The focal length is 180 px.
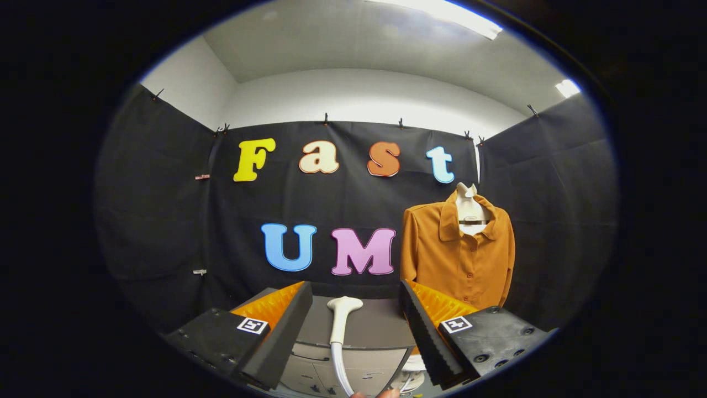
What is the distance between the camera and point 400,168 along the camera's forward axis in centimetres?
105.1

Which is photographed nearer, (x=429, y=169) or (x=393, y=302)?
(x=393, y=302)

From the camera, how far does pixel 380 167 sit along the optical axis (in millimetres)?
1041

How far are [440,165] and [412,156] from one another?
208 millimetres

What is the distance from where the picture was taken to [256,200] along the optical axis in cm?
92.8

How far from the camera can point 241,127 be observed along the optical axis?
3.185 feet

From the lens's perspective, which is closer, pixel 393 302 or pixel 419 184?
pixel 393 302

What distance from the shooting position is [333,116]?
42.09 inches

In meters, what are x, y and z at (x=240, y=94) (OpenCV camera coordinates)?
(-1.054, -1.163, 1.052)

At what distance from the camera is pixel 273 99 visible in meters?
1.06

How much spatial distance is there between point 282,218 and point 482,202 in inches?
36.85

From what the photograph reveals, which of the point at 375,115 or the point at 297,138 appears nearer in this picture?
the point at 297,138

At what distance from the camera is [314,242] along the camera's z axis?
948 millimetres

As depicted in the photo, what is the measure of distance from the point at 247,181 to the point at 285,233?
430 millimetres

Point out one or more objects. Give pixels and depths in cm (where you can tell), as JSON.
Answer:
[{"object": "white hanger form", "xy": [469, 207]}, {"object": "plain burnt-orange shirt", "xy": [458, 257], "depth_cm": 43.8}, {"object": "counter", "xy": [364, 326], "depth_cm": 40.1}]

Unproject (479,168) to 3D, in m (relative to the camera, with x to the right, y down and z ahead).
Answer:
(0.943, -0.331, 1.133)

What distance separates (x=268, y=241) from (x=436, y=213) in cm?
86.3

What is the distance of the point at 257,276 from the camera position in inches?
34.33
